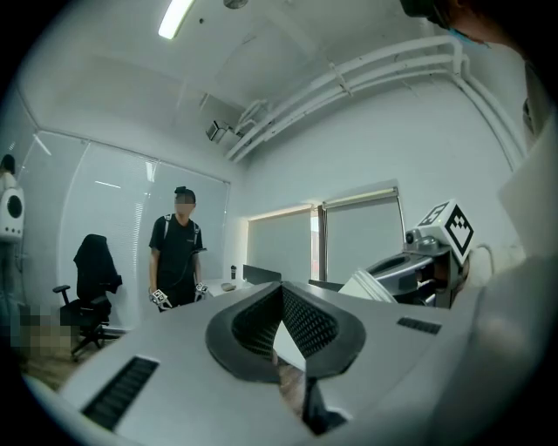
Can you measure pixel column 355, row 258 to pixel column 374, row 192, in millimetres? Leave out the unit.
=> 599
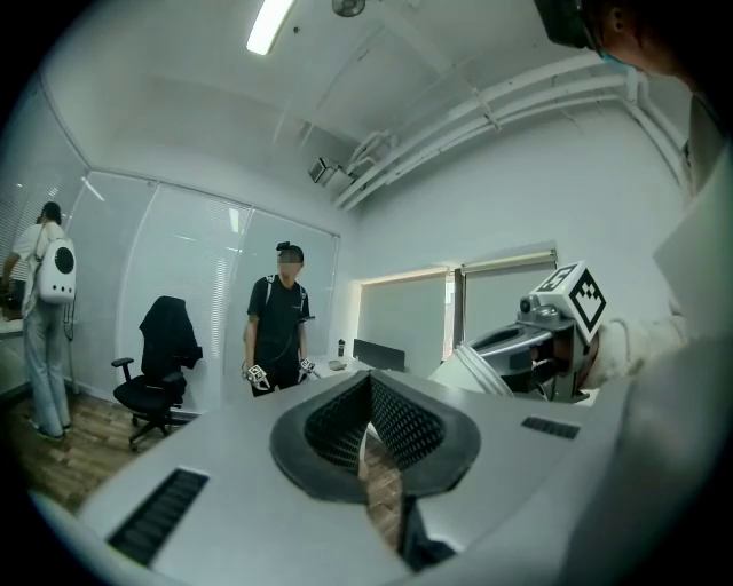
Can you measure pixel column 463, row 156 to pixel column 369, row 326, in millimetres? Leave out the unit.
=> 2142
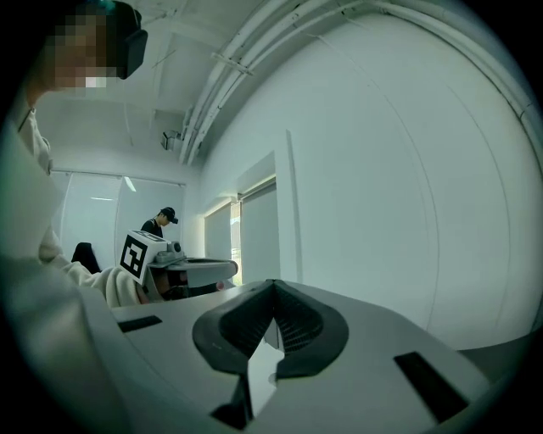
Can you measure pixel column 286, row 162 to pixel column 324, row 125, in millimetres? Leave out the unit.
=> 253
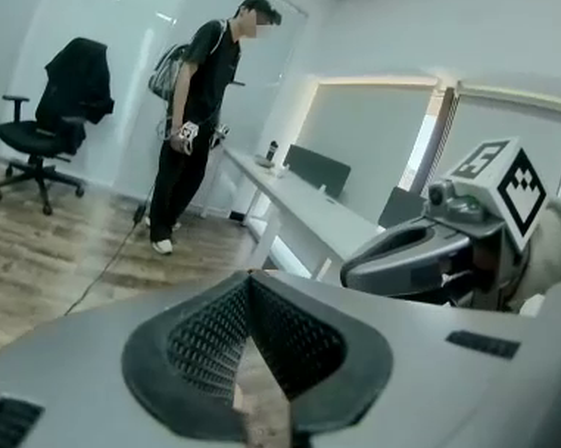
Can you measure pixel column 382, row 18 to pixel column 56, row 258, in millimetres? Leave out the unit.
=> 2824
